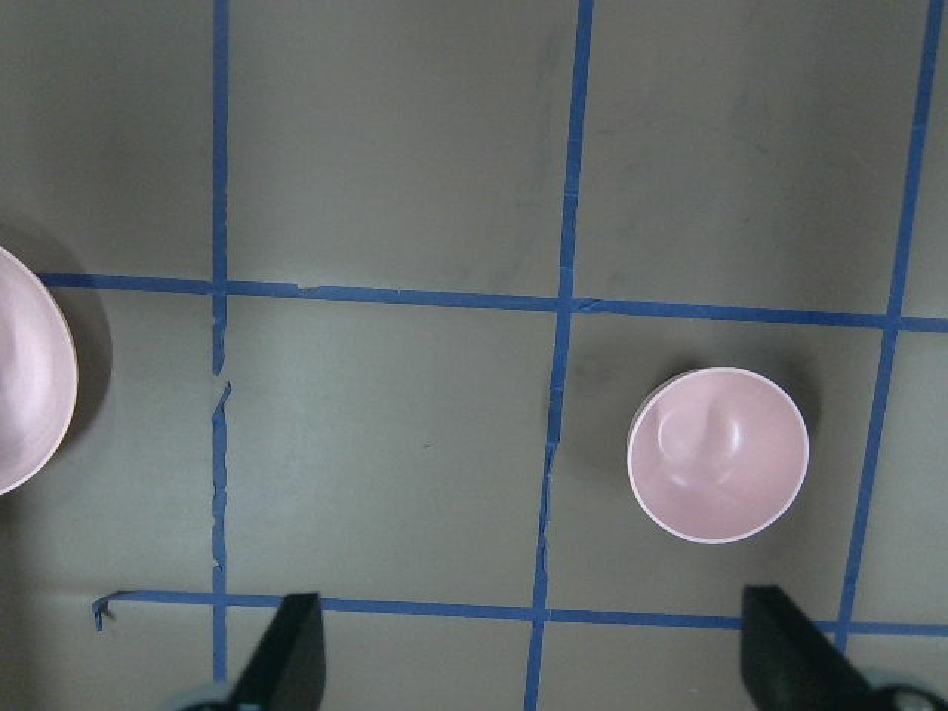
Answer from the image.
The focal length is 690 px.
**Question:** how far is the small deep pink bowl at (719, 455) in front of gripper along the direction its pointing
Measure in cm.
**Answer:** 33.2

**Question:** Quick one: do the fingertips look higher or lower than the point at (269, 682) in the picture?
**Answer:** Higher.

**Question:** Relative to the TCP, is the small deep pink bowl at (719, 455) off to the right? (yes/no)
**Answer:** Yes.

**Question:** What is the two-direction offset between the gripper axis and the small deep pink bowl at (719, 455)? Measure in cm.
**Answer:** right: 15.9; down: 4.7

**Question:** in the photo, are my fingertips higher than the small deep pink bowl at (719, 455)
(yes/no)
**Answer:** No.

